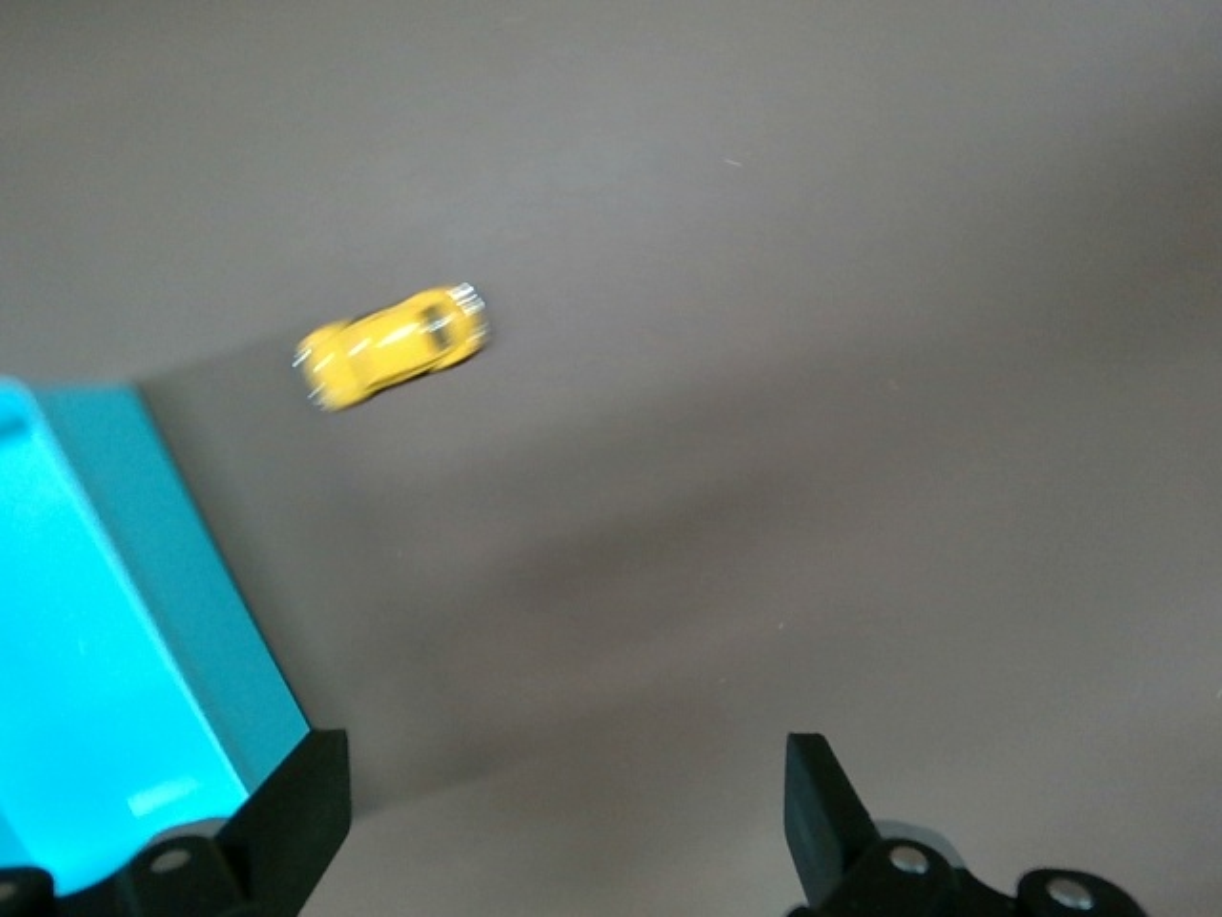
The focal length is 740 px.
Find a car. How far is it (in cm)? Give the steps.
Location: (394, 348)
Edge pixels: (303, 379), (484, 307)
Apparent size = sqrt((484 - 303)**2 + (379 - 307)**2) = 195 px
Actual size ~ 12.4 cm
Depth = focal length * actual size / apparent size = 740 * 12.4 / 195 = 47.1 cm
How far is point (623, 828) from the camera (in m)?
0.553
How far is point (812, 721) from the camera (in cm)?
54.0
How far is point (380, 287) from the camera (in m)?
0.456
